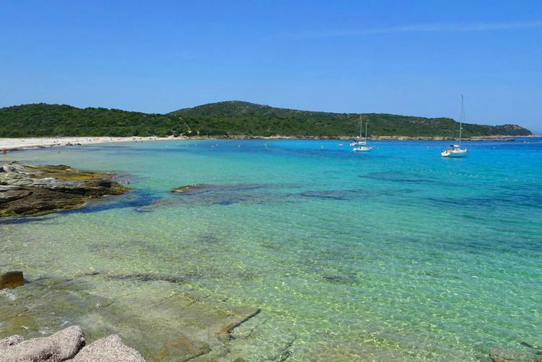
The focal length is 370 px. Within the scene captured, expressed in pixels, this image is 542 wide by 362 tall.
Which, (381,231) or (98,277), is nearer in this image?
(98,277)

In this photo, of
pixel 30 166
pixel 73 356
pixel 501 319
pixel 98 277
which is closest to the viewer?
pixel 73 356

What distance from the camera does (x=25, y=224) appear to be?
20.3m

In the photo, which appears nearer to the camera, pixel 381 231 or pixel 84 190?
pixel 381 231

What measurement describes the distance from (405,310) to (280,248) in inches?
259

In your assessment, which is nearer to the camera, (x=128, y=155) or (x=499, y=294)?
(x=499, y=294)

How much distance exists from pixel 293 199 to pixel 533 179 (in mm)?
33426

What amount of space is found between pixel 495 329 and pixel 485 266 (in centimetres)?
497

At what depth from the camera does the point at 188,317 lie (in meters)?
10.1

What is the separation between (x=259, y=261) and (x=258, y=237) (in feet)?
10.8

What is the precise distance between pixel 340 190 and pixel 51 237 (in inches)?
914

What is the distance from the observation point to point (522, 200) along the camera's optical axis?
28906mm

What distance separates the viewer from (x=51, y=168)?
38.9 metres

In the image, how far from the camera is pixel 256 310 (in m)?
10.8

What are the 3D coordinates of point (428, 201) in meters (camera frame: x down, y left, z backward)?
(1.56, -11.99, -28.42)

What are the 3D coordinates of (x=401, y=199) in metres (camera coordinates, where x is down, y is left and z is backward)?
(1.43, -10.15, -29.12)

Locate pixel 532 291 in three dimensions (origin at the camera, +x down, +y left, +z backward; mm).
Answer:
(3626, -8620, -12312)

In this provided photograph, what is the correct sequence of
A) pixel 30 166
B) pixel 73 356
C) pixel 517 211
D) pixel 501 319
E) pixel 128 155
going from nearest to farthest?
pixel 73 356, pixel 501 319, pixel 517 211, pixel 30 166, pixel 128 155

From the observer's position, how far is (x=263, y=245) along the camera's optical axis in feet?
55.6

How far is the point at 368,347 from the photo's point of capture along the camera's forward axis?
909 centimetres

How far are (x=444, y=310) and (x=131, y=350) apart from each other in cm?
872

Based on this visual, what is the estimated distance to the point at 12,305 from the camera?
10.5 meters

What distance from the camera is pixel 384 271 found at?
1389cm
